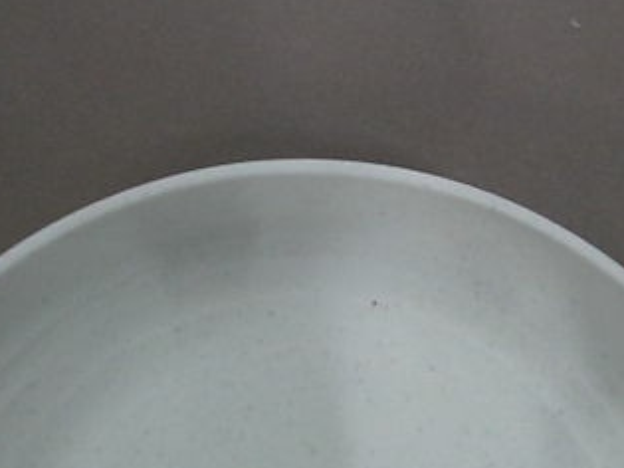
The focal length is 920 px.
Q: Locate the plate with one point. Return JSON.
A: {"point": [286, 389]}
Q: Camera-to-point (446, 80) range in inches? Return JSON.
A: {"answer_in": 8.2}
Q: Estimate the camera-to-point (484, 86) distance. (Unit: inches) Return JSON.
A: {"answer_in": 8.2}
